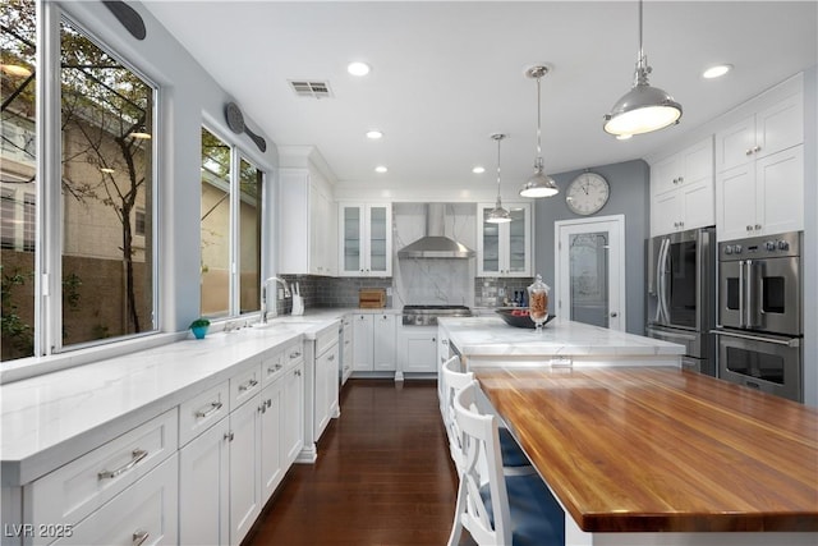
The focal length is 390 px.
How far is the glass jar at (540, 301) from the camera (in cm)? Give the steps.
Edges: (538, 273), (538, 329)
Actual size ≈ 37.7 cm
Size in pixels = 329 - 273 = 56 px
Depth = focal length * actual size / size in pixels = 390 * 37.7 / 56 = 262.6 cm
